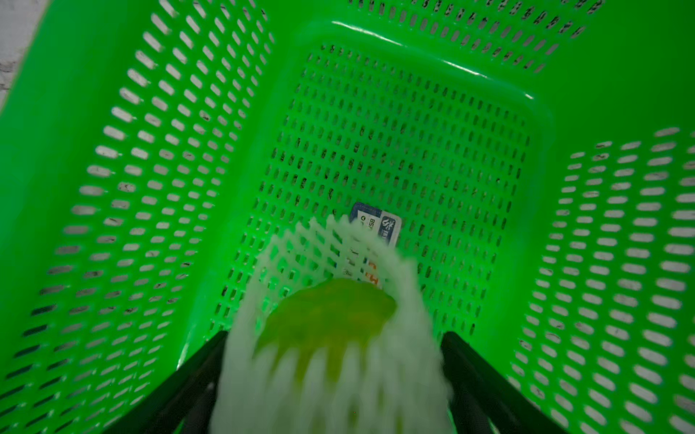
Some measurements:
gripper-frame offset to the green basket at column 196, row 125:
Left 7.6 centimeters, up 6.8 centimeters, forward 6.9 centimeters
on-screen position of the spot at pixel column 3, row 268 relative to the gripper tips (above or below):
Above
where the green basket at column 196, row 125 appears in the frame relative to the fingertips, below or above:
Above
